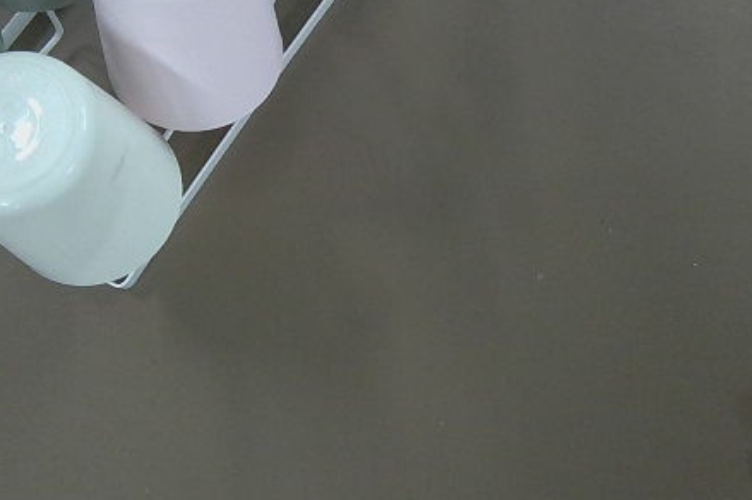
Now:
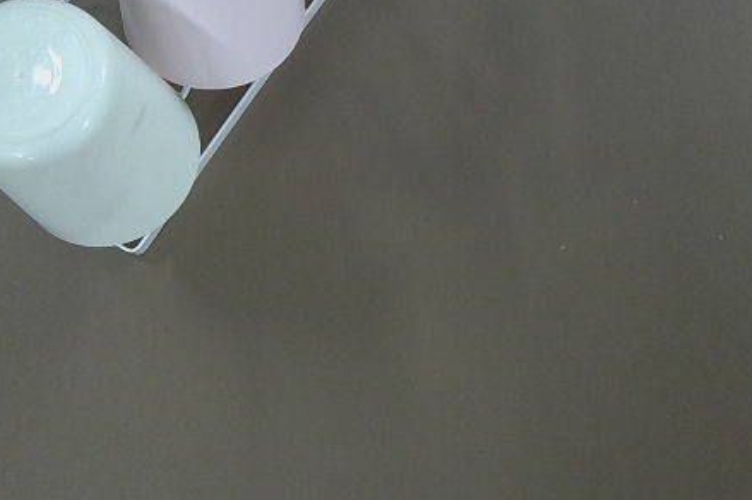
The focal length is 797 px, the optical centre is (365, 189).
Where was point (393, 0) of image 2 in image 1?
[372, 38]
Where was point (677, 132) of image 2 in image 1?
[650, 162]
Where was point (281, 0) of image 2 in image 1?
[257, 49]
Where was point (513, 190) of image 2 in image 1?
[490, 221]
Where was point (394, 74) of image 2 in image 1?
[374, 109]
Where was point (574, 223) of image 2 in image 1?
[551, 252]
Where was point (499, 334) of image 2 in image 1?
[479, 362]
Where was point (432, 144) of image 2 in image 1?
[412, 177]
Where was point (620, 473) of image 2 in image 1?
[599, 497]
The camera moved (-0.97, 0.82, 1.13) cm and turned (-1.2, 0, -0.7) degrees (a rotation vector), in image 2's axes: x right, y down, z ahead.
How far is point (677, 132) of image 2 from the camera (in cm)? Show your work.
Same point in image 1: (650, 162)
Lens distortion: small
Corrected for the turn = (650, 162) rotated by (1.2, 0, 0.7) degrees = (651, 149)
Parallax in x = 651 - 677 = -26 px
Pixels from centre = 651 - 365 = 286 px
Depth = (focal length * move right - pixels from centre * move ahead) / parallax = (797 * (-0.97) - 286 * 1.13) / (-26) = (-773.09 - 323.18) / (-26) = -1096.27 / (-26) = 42.2 cm
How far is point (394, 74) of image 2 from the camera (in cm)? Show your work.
Same point in image 1: (374, 109)
Lens distortion: small
Corrected for the turn = (374, 109) rotated by (1.2, 0, 0.7) degrees = (375, 92)
Parallax in x = 375 - 394 = -19 px
Pixels from centre = 375 - 365 = 10 px
Depth = (focal length * move right - pixels from centre * move ahead) / parallax = (797 * (-0.97) - 10 * 1.13) / (-19) = (-773.09 - 11.3) / (-19) = -784.39 / (-19) = 41.3 cm
